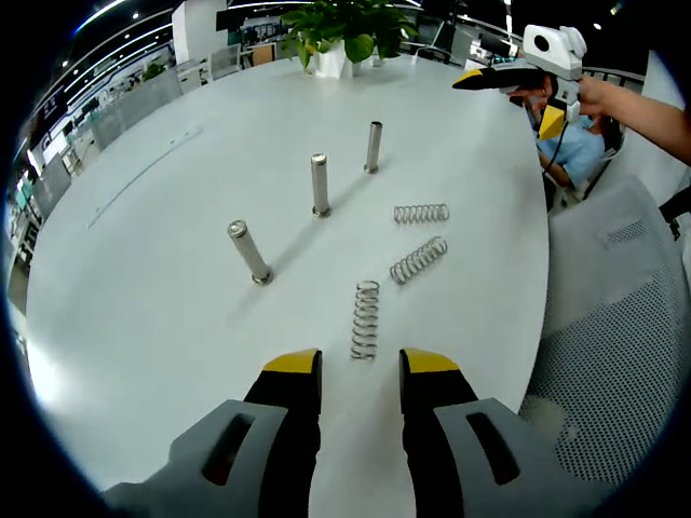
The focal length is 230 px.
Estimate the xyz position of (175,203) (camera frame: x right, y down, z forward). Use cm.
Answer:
(-21.1, -5.7, 20.0)

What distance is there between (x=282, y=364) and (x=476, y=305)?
5.68 inches

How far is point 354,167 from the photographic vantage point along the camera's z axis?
9.55 inches

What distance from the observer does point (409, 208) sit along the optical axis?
0.20 metres

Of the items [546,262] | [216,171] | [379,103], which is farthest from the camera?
[379,103]

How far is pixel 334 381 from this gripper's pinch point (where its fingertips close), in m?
0.03

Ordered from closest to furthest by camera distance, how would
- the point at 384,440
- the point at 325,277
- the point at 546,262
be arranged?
the point at 384,440 < the point at 325,277 < the point at 546,262

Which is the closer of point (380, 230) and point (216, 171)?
point (380, 230)

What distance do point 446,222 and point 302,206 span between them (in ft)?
0.44

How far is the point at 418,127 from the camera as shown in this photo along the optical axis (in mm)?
324

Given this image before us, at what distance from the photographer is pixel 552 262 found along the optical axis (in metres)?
0.20

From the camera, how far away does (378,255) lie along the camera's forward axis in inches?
7.05

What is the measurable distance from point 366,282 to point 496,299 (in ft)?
0.36

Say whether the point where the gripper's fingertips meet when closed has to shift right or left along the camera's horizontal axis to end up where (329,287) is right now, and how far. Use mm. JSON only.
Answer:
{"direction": "left", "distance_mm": 22}

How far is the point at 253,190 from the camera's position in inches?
8.41

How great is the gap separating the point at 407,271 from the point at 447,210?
0.285ft

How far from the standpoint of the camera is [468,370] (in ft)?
0.43

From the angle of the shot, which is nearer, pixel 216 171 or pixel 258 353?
pixel 258 353

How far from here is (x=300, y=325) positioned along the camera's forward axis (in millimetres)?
143

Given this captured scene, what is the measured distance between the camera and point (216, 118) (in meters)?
0.34

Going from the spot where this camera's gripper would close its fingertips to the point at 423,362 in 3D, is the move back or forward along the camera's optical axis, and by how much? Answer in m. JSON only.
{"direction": "back", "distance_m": 0.022}

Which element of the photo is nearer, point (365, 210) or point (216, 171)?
point (365, 210)

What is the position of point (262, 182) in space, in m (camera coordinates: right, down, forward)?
(-0.099, -0.074, 0.221)

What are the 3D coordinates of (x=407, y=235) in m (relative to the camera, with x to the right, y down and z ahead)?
(0.044, -0.014, 0.192)

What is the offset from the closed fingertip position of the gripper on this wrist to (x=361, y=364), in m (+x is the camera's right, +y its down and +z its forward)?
(-0.001, 0.012, 0.016)

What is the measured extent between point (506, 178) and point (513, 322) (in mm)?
223

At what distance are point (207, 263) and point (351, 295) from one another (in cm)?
12.3
